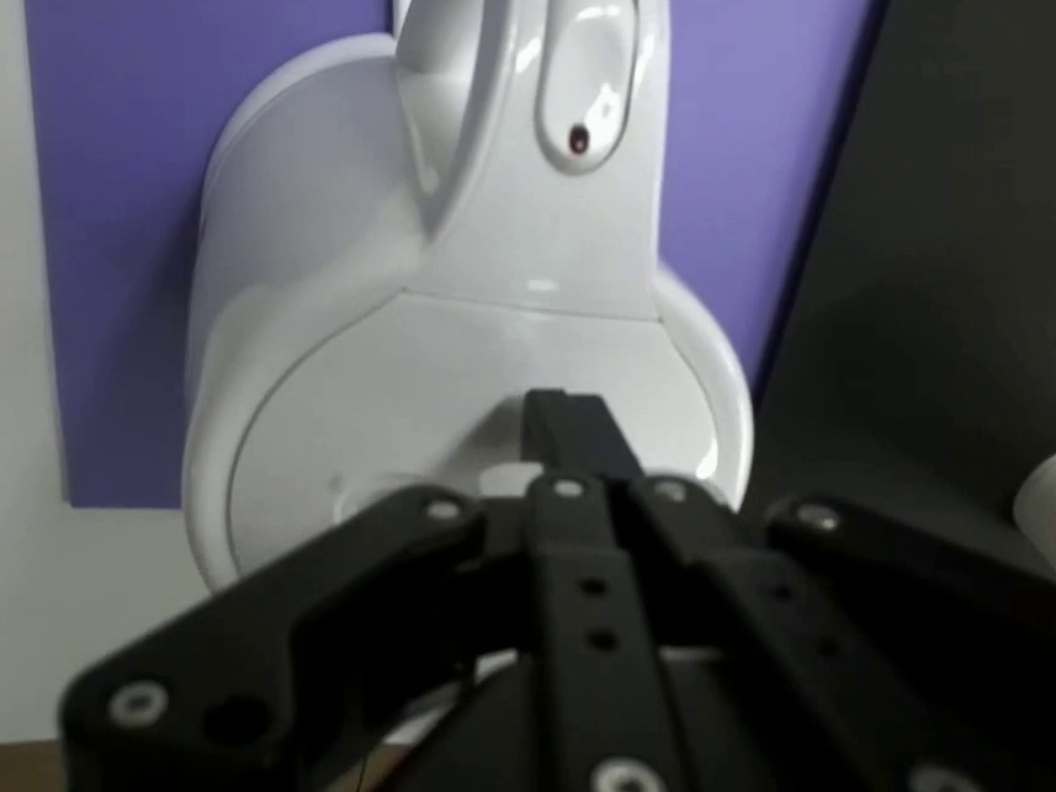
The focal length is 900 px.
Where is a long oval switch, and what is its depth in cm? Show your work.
Pixel: (593, 42)
Edges: (545, 59), (632, 69)
Apparent size = √((632 - 545)² + (69 - 59)²) = 88 px
Real size ≈ 1.6 cm
Distance from the camera = focal length × real size / apparent size = 900 × 1.6 / 88 = 16.4 cm
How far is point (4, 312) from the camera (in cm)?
34.3
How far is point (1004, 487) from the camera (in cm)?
44.8
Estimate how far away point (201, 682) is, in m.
0.09
